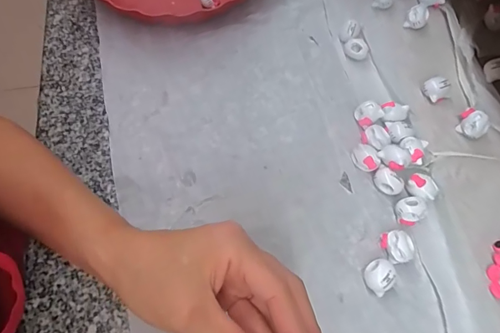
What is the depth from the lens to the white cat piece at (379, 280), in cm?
31.0
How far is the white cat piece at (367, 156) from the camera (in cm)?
35.6
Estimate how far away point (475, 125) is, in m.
0.342
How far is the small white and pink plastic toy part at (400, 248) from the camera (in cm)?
32.1
